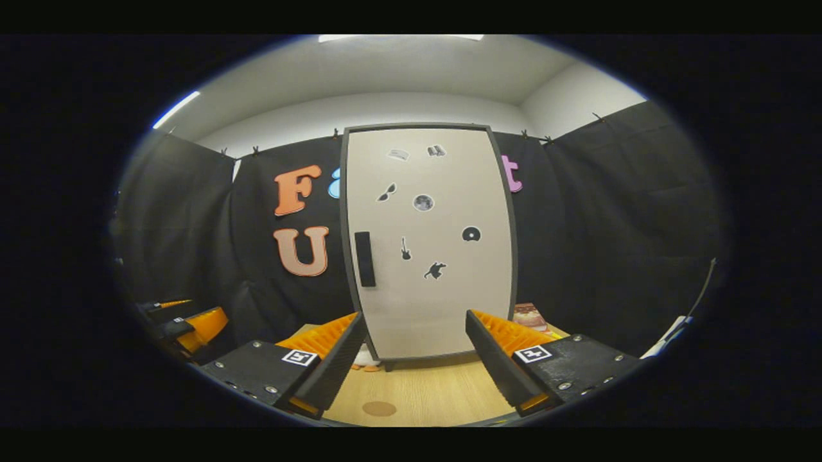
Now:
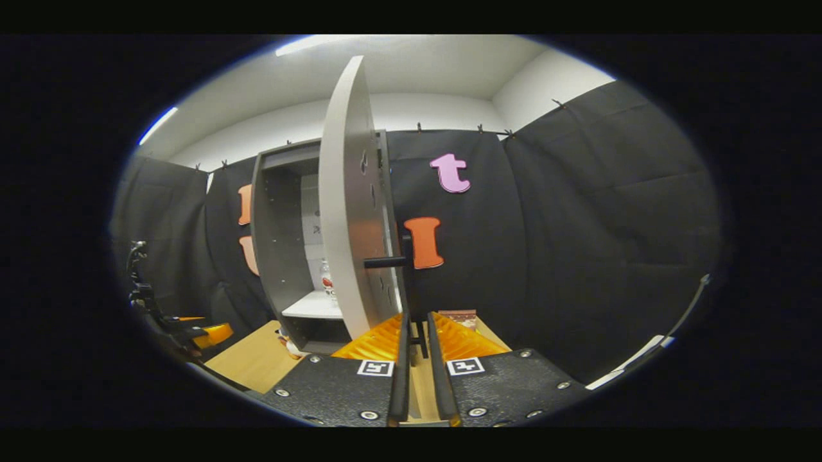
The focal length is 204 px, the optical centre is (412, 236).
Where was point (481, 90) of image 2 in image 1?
[511, 95]
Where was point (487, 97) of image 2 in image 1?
[515, 103]
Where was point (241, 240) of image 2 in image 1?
[276, 233]
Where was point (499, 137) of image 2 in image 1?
[541, 143]
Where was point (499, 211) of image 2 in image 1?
[546, 211]
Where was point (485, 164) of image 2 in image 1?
[531, 167]
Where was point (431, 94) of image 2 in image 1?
[465, 95]
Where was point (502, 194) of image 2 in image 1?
[548, 196]
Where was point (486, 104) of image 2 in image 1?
[515, 109]
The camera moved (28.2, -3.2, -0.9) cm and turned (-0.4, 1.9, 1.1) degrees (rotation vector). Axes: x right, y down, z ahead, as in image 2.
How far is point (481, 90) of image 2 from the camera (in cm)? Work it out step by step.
Match in image 1: (511, 95)
Lens distortion: too large to triangulate
Estimated depth: about 160.1 cm
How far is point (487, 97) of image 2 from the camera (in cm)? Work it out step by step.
Match in image 1: (515, 103)
Lens distortion: too large to triangulate
Estimated depth: about 174.4 cm
